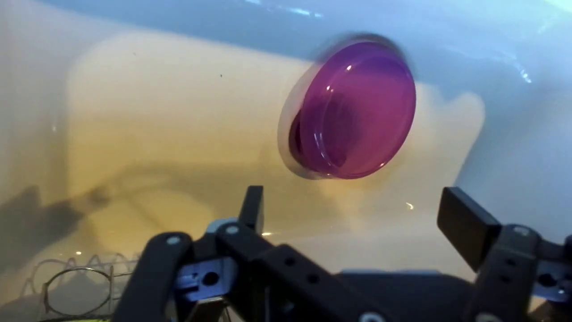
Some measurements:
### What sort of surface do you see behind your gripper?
A smooth, pale basin or tub

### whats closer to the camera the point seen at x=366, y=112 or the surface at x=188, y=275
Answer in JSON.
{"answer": "surface at x=188, y=275"}

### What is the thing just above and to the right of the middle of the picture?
It is a shiny purple cup or bowl.

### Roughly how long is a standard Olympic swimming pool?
An Olympic swimming pool is 50 metres long.

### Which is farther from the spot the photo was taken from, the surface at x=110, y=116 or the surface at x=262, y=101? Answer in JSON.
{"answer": "surface at x=262, y=101"}

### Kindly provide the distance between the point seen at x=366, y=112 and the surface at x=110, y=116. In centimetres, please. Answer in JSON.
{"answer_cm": 29.7}

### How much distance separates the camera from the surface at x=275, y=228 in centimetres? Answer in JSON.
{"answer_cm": 49.6}

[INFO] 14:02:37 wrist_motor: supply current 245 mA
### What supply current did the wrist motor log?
245 mA

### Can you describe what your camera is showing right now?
I see a shiny purple cup or bowl lying in a smooth, pale basin or tub, with warm yellowish light and shadows across it. My black gripper fingers reach in from the bottom of the picture. Some looped metal wire shows in the lower left corner.

